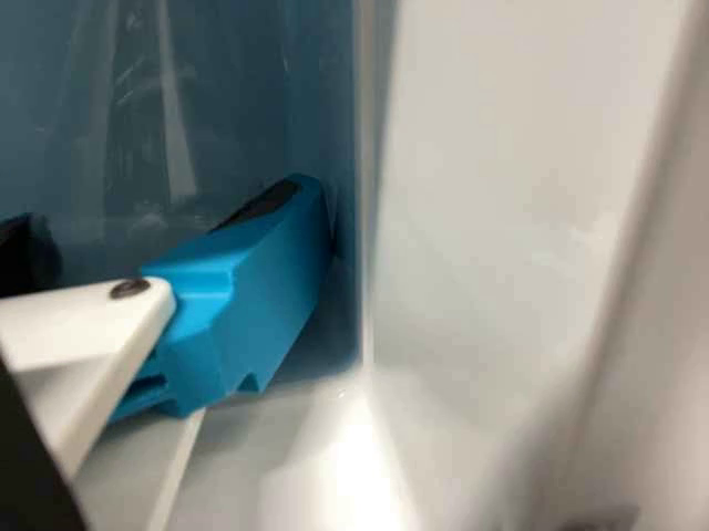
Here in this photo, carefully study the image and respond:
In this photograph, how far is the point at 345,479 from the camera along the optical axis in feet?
0.354

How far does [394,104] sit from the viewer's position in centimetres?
8.7

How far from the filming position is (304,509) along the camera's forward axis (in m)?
0.104
